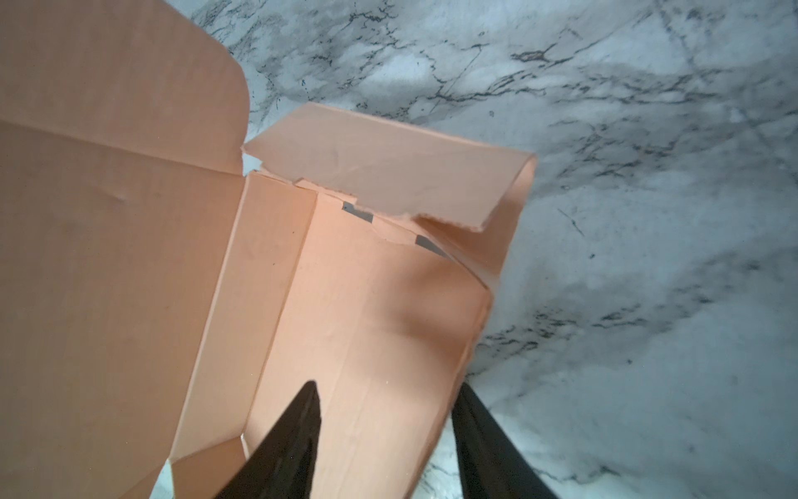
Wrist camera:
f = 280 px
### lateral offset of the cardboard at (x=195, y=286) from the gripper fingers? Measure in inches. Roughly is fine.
3 inches left.

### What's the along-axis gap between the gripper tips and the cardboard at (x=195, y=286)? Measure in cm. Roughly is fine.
3 centimeters.

